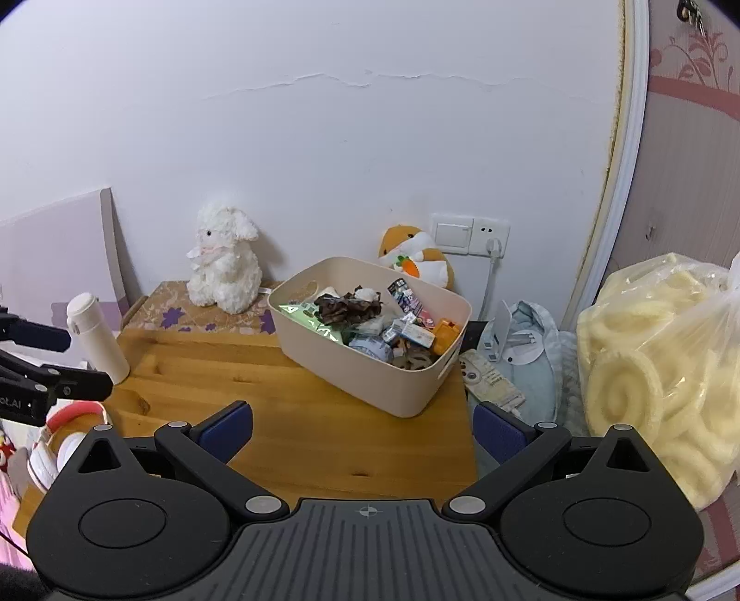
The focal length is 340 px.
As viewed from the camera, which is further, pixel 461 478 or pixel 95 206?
pixel 95 206

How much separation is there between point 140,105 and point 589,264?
111.3 cm

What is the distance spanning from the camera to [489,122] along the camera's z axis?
57.3 centimetres

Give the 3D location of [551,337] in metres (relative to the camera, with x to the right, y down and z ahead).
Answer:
(0.380, 0.020, 0.648)

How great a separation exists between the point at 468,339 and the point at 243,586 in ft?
2.502

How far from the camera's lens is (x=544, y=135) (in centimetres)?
56.9

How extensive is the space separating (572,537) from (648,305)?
1.262 feet

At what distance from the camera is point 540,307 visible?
67.6cm

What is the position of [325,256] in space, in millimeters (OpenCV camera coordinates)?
(-95, -164, 785)

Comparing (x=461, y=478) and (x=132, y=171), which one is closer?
(x=461, y=478)

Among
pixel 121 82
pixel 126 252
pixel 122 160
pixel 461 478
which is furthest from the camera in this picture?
pixel 126 252

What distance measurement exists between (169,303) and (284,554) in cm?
86.9

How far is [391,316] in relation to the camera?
64.0 centimetres

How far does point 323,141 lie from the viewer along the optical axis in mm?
622

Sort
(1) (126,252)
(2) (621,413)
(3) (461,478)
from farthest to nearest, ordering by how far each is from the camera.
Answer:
1. (1) (126,252)
2. (3) (461,478)
3. (2) (621,413)

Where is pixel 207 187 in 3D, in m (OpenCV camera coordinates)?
(-0.359, -0.316, 0.680)

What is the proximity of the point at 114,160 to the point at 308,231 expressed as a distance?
550 millimetres

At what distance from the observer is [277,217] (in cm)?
72.6

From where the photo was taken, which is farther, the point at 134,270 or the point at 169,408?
the point at 134,270

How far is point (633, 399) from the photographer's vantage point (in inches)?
11.35

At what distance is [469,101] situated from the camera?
550mm

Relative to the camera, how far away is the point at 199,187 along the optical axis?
0.680m

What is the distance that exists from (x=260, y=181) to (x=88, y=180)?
524 mm
